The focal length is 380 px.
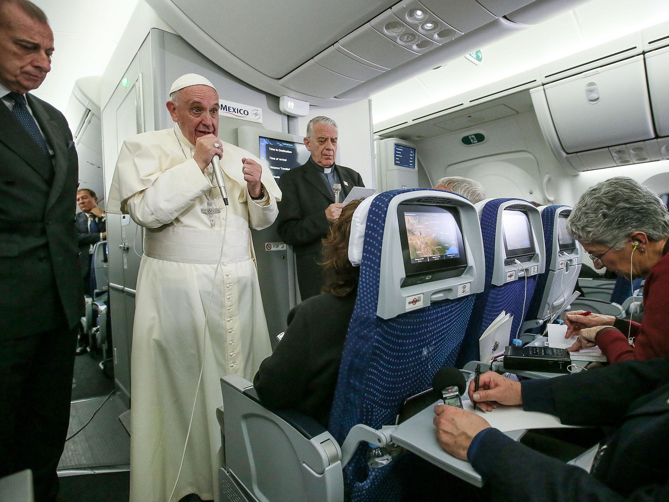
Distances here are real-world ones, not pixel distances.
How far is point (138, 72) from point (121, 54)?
2.11ft

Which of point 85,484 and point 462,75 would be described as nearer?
point 85,484

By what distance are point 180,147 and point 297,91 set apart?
152cm

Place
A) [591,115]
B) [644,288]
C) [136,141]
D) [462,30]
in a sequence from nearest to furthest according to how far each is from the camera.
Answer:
[644,288]
[136,141]
[462,30]
[591,115]

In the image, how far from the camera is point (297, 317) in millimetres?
1131

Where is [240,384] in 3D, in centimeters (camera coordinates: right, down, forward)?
(-35, 49, 140)

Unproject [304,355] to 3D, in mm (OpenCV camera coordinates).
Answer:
(-91, 315, 1143)

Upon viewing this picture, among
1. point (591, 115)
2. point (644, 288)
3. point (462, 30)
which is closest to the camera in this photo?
point (644, 288)

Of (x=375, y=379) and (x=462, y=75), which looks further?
(x=462, y=75)

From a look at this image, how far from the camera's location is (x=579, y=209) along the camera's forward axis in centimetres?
165

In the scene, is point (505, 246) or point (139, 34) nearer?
point (505, 246)

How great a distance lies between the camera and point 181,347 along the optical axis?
191 centimetres

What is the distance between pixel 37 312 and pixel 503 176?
5908 mm

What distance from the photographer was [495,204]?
1847mm

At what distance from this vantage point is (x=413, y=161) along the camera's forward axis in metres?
6.64

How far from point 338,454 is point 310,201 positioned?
2110 millimetres

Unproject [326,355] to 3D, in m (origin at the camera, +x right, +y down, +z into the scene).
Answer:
(-0.03, 0.32, 1.15)

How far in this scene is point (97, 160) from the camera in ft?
20.9

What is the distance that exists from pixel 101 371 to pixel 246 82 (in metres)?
3.57

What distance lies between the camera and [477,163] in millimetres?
6145

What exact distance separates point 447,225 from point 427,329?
39cm

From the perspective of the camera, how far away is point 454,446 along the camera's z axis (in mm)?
939

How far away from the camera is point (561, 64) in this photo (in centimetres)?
412
